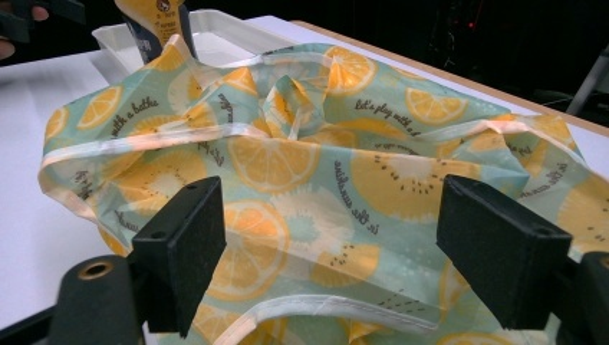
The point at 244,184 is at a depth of sixteen centimetres.
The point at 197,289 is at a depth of eight centimetres.
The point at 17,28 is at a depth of thirty-two centimetres.
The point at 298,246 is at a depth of thirteen centimetres.
